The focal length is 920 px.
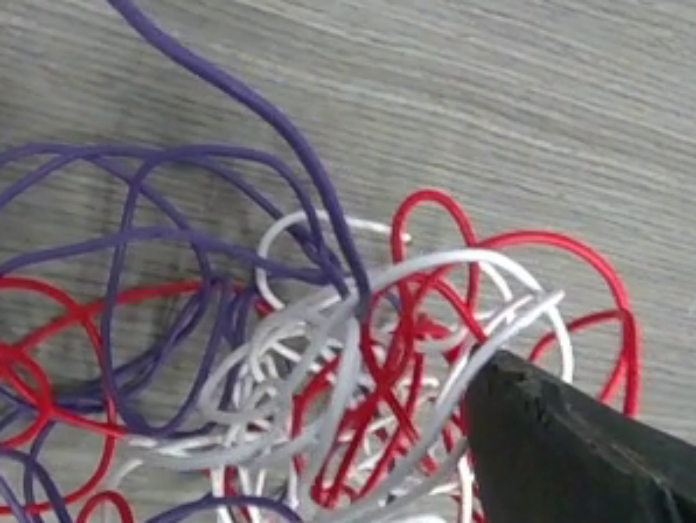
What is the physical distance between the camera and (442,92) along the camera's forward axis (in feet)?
0.689

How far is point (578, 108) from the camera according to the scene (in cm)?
22.8

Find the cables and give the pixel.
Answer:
[237, 463]

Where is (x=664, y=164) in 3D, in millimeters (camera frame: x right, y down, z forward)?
(80, -25, 245)

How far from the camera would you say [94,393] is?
0.193 meters

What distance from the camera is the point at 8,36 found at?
16.5 cm

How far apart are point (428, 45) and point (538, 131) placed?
0.038m

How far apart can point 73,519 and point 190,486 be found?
32 millimetres

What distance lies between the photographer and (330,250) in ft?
0.672

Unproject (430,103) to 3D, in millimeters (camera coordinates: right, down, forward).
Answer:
(18, -35, 210)

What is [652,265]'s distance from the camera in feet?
0.833

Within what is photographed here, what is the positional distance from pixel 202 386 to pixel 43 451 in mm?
37

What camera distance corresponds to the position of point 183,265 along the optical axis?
7.64 inches

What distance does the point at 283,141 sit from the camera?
196 millimetres

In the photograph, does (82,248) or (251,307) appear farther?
(251,307)

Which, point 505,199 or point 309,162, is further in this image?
point 505,199

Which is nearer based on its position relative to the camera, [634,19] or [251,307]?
[251,307]

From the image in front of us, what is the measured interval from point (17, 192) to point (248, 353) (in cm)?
5.7
